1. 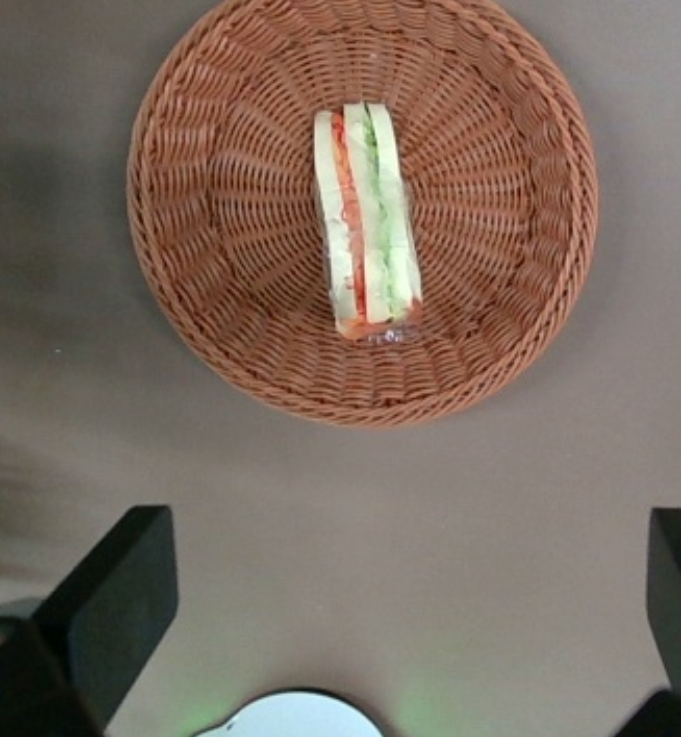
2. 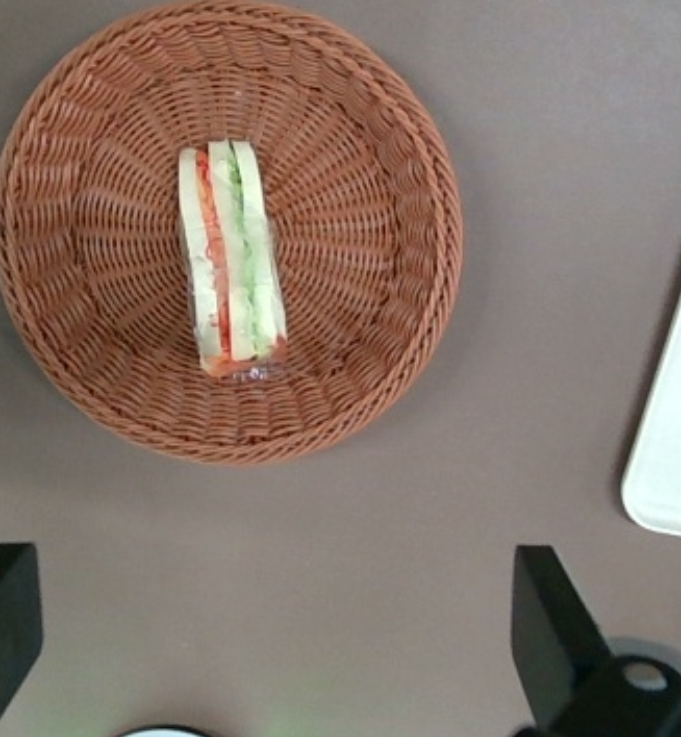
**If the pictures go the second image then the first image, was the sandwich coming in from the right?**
no

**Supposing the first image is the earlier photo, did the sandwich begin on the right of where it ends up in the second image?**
yes

